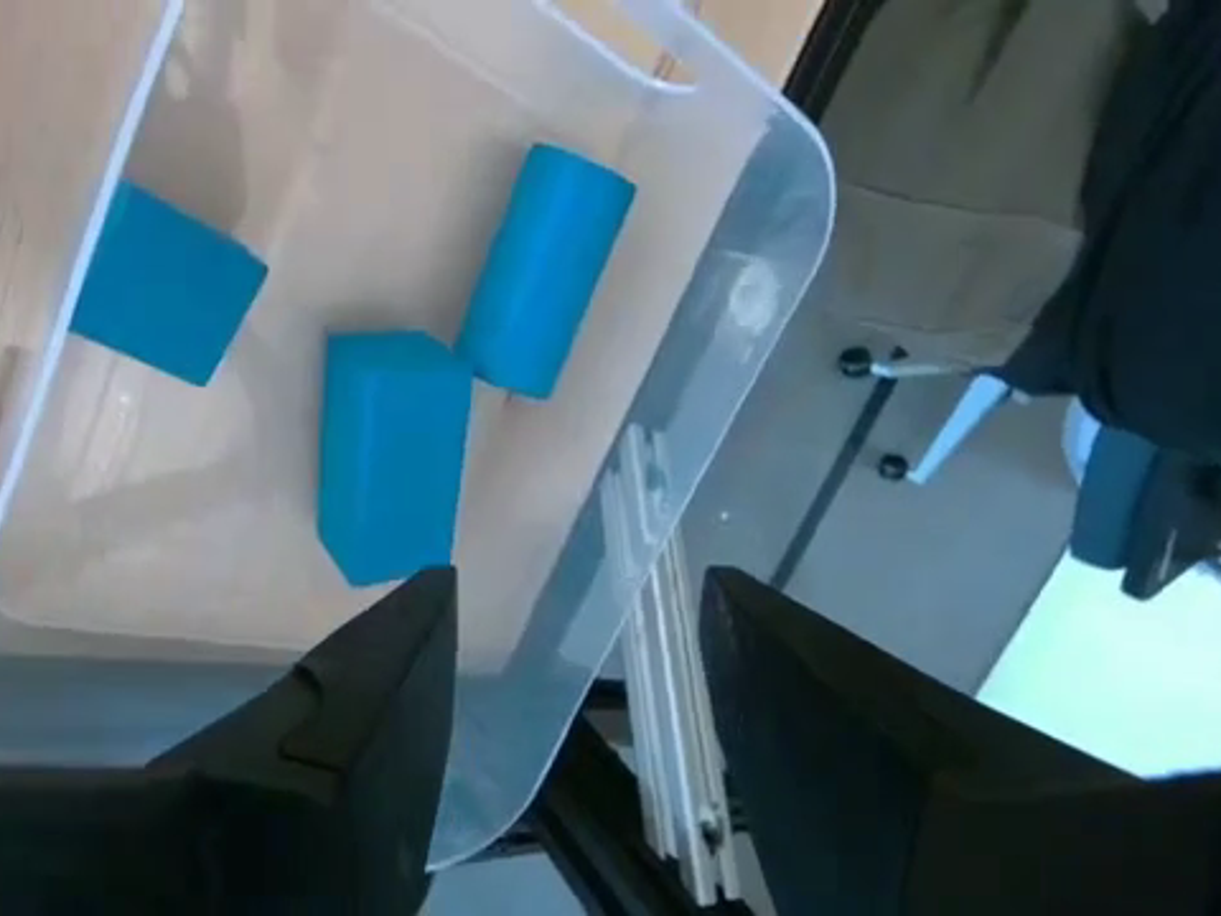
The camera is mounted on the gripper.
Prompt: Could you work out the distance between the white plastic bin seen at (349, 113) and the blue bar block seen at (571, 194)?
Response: Roughly 6 cm in a straight line.

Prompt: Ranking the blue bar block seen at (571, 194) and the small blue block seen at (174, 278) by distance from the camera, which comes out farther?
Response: My answer is the blue bar block.

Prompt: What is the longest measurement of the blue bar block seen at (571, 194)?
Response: Estimated 6 cm.

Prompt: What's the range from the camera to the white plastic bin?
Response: The depth is 21 cm.

